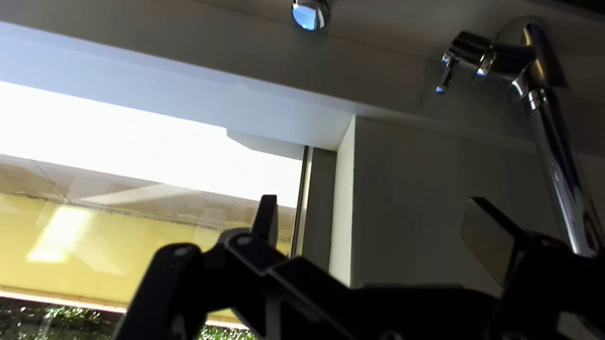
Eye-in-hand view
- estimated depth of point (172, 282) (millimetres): 93
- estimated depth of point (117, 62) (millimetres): 370
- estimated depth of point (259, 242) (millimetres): 115
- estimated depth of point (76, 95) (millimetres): 426
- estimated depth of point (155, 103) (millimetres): 422
